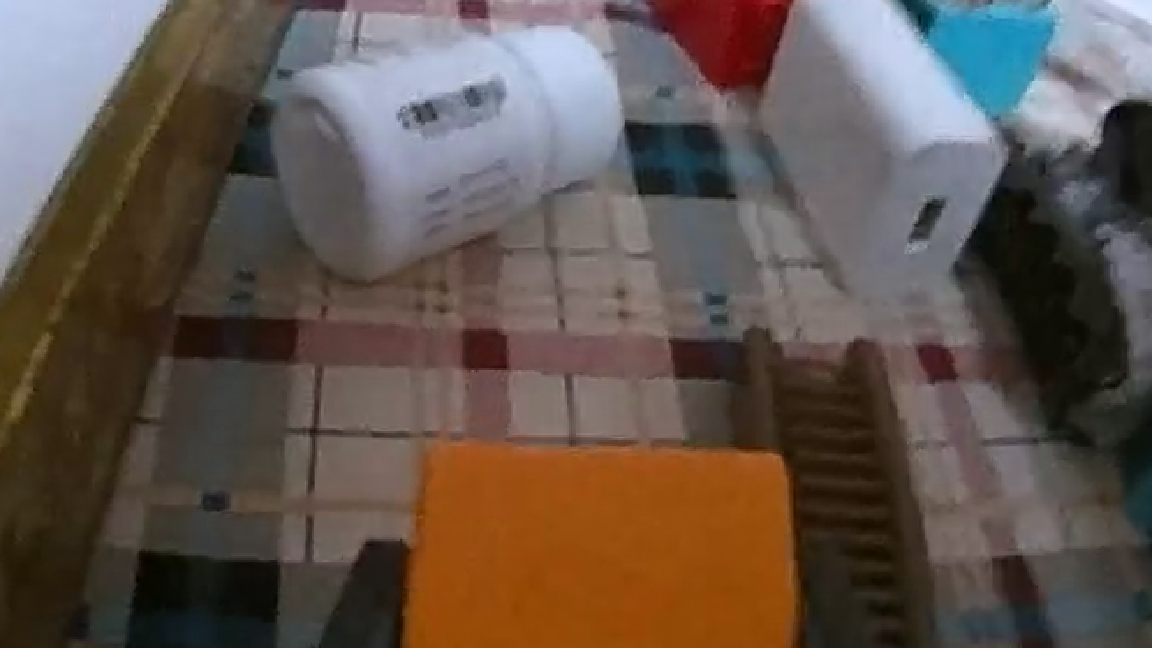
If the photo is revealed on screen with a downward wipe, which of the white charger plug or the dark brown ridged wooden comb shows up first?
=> the white charger plug
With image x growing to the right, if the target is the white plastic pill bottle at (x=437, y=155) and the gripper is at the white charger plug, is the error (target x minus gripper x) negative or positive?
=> negative
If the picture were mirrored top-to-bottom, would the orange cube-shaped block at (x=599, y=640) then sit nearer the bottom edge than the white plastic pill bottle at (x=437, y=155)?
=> no
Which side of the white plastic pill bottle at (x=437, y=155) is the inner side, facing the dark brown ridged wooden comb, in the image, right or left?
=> right
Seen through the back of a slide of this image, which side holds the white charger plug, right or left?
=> left
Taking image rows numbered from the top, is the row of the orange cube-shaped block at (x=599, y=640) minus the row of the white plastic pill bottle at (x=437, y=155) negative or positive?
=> positive
